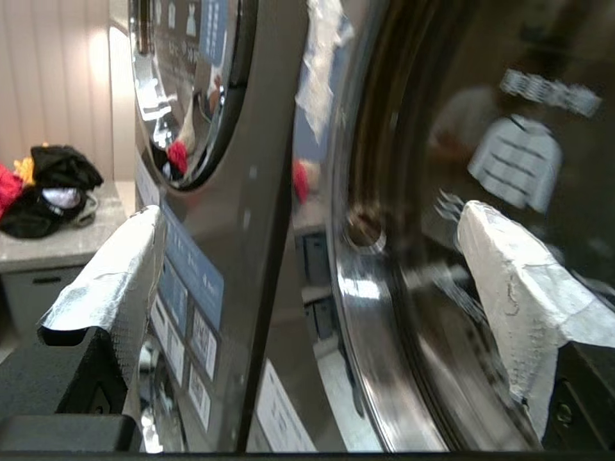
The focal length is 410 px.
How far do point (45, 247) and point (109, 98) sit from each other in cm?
67.2

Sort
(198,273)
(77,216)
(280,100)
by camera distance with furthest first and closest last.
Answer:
(77,216), (198,273), (280,100)

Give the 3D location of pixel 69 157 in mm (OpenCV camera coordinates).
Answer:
(-749, -231, 1262)

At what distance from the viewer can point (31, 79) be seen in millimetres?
1378

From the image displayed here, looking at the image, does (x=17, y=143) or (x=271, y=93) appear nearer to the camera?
(x=271, y=93)

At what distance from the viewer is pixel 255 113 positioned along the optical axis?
0.46 m

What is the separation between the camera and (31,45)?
1.34 metres

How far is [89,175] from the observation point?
4.321 feet

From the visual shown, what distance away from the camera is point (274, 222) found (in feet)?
1.61

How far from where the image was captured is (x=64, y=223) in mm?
1247

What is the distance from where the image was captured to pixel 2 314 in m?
1.26

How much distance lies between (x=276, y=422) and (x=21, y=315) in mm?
1260

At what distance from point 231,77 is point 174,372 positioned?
0.60 metres

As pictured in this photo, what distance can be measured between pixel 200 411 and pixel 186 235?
0.33 metres

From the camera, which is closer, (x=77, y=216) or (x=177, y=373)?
(x=177, y=373)

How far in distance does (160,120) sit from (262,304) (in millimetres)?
395

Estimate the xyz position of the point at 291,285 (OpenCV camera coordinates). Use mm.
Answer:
(-15, 51, 394)

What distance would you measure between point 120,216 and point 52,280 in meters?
0.29

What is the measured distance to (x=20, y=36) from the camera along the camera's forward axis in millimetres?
1322

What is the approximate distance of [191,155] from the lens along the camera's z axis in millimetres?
600

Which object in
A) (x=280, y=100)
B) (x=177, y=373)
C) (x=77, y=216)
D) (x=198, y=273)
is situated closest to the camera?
(x=280, y=100)

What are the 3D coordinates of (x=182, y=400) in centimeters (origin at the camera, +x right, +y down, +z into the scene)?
(-24.8, 33.6, 80.9)
